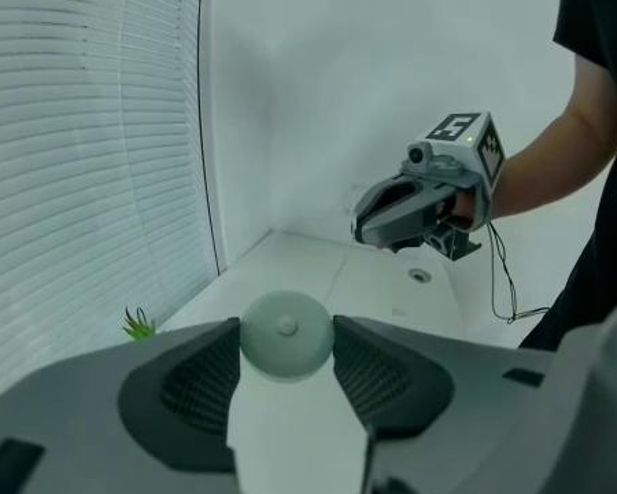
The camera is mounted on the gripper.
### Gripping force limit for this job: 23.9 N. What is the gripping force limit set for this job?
23.9 N

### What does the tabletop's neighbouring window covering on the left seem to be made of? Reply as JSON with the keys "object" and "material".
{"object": "window blinds", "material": "plastic or metal slats"}

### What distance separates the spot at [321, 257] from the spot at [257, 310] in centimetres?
52.6

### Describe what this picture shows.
A gripper holds a round pale-green object with a small knob in the middle over a white table, while a person on the right holds another gripper device near white window blinds.

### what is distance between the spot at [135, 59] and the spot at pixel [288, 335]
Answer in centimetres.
45.1

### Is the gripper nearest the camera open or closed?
It is partly open, with its fingers closed around a round object.

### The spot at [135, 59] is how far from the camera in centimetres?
18.4

